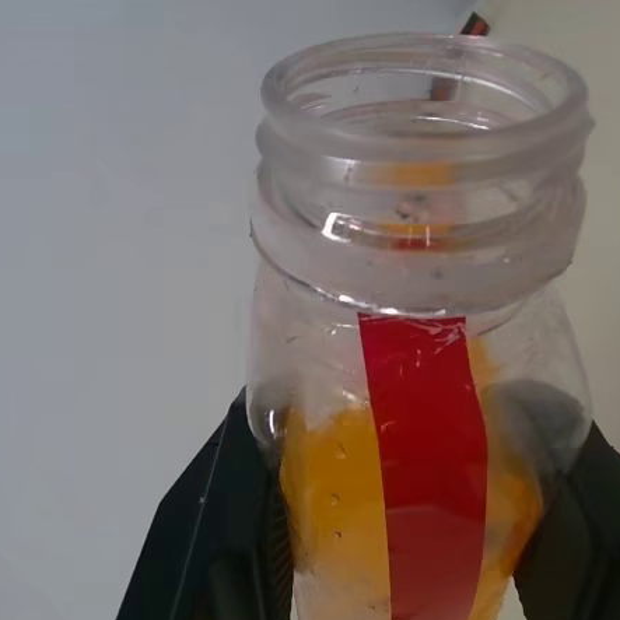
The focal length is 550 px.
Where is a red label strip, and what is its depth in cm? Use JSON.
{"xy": [416, 421], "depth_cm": 6.2}
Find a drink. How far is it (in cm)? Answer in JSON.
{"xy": [330, 532], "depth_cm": 6.5}
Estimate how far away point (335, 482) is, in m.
0.063
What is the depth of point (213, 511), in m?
0.061
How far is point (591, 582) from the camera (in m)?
0.063
